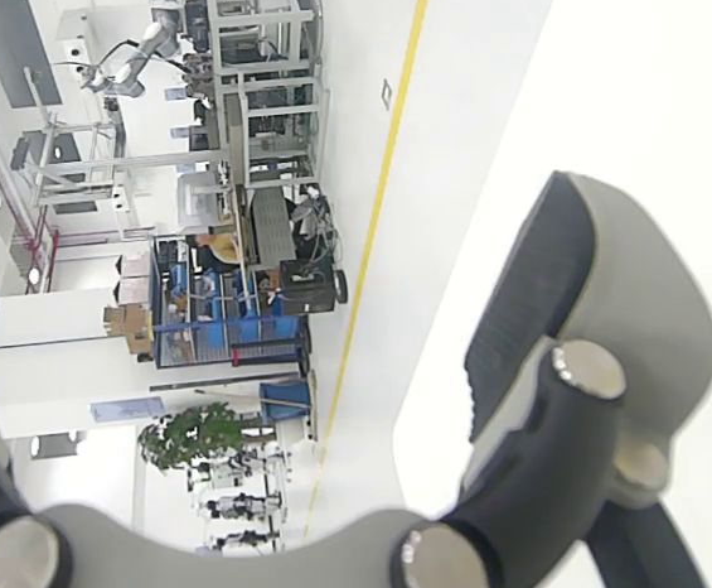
Let me know the depth of the point at (23, 258). Roughly is fine. Tell me briefly.
Answer:
Depth: 6.8 m.
Can you tell if the point at (426, 227) is closer to the camera than the point at (116, 447)?
Answer:
yes
Find the distance between the point at (374, 192) and the camera. Roughly is fine. Tell me briefly.
Answer:
About 3.2 m from the camera.
Depth to the point at (677, 352), please. Roughly is fine. Tell me briefly.
Answer:
Its depth is about 0.1 m.
Would the point at (34, 352) be farther from the viewpoint than the point at (350, 231)?
Answer:
yes
